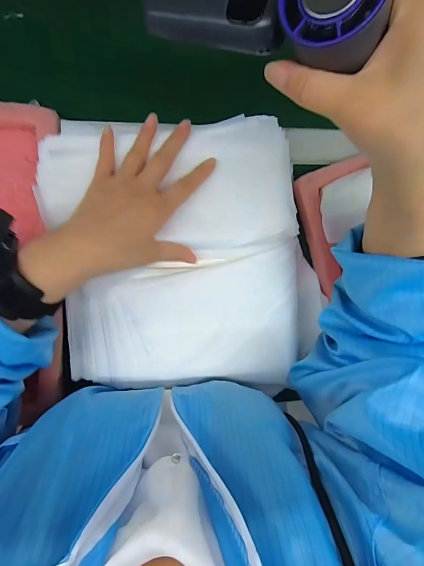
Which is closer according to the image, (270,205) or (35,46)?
(270,205)

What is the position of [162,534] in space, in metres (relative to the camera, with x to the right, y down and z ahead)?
(-0.025, 0.126, 0.160)

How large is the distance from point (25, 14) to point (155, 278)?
425mm

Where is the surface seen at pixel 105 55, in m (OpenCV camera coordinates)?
(-0.178, -0.379, 0.531)

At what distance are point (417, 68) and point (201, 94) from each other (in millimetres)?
539

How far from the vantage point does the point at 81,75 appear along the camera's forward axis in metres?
0.519

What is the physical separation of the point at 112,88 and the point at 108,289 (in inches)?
16.48

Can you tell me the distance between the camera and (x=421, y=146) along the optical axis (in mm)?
183

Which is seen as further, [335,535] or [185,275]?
[185,275]

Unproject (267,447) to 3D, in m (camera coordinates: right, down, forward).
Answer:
(0.044, 0.131, 0.253)

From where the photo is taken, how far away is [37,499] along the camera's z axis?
19.5cm

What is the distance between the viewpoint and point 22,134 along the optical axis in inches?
13.18

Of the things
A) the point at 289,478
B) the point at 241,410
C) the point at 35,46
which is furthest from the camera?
the point at 35,46

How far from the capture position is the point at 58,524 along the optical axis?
0.604ft

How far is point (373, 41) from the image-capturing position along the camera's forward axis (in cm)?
17.2

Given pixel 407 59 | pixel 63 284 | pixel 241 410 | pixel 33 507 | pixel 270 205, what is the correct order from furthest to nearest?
pixel 270 205 > pixel 241 410 > pixel 63 284 > pixel 33 507 > pixel 407 59

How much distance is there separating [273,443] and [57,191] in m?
0.301

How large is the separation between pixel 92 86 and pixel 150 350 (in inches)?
18.44

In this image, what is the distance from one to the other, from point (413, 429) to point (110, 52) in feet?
2.145

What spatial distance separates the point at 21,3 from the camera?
0.430m

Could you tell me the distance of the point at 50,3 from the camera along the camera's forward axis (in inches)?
17.89

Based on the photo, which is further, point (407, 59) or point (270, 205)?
point (270, 205)

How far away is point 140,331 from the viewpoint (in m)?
0.339
